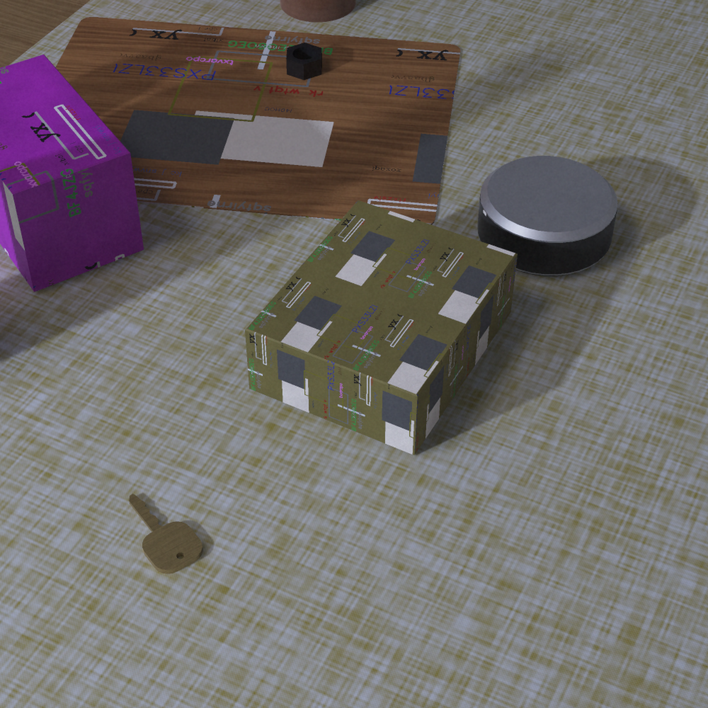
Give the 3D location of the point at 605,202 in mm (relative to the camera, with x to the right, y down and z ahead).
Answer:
(155, -93, 829)

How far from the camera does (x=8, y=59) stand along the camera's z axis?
271.8 centimetres

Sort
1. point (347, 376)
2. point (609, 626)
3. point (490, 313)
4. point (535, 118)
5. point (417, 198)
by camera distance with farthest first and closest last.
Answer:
point (535, 118), point (417, 198), point (490, 313), point (347, 376), point (609, 626)

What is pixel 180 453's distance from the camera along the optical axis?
729mm

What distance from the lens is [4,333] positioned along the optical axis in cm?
79.5

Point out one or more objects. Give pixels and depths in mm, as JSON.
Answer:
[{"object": "can", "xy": [548, 214], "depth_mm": 821}, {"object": "box", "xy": [381, 325], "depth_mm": 732}]

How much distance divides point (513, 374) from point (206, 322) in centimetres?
18.4

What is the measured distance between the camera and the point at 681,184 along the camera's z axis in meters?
0.899

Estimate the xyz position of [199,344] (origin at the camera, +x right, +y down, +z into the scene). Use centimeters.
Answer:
(-9.1, -0.6, 78.9)

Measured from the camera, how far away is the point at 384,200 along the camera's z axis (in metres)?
0.884

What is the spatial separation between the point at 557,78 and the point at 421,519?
426 millimetres

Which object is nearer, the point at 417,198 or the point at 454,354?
the point at 454,354

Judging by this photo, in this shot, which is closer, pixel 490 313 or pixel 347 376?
pixel 347 376

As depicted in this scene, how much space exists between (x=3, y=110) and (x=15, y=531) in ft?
0.909

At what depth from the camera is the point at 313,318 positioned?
73.6 centimetres

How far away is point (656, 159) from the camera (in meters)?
0.919

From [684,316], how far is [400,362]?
0.655ft

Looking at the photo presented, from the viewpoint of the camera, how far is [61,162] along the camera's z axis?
0.787 metres
